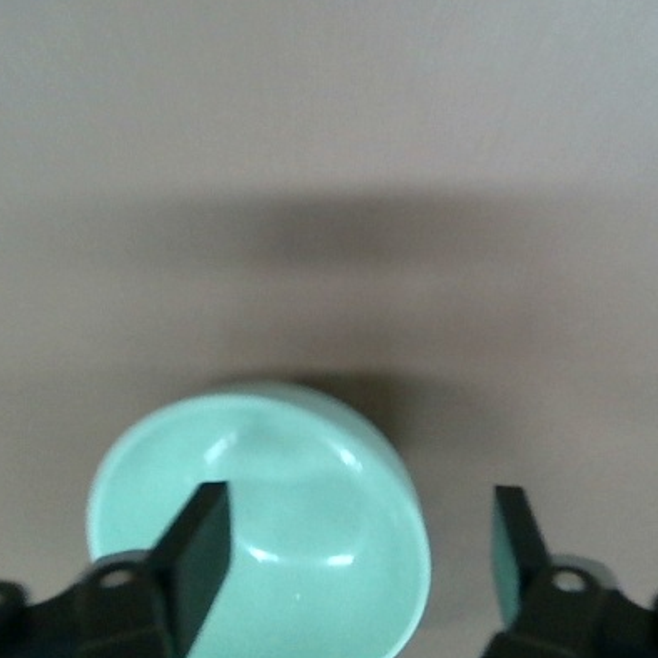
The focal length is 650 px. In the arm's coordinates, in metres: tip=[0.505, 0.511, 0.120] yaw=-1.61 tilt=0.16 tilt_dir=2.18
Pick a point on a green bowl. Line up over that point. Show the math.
Green bowl: at (324, 593)
Spot straight below the gripper: (416, 358)
Error right in the image ≈ -0.038 m
Error up in the image ≈ -0.102 m
Image right, in the arm's axes = (cos(yaw), sin(yaw)) = (cos(-1.61), sin(-1.61)) = (-0.039, -0.999)
Image up, in the arm's axes = (-sin(yaw), cos(yaw)) = (0.999, -0.039)
Move = error right * image right + error up * image up = -0.038 * (-0.039, -0.999) + (-0.102) * (0.999, -0.039) = (-0.100, 0.042) m
Target = tip + move = (0.505, 0.511) + (-0.100, 0.042) = (0.405, 0.553) m
Length of the move = sqrt((-0.100)^2 + 0.042^2) = 0.108 m
Lined up before moving (within 0.02 m)? 0.108 >= 0.02, so no
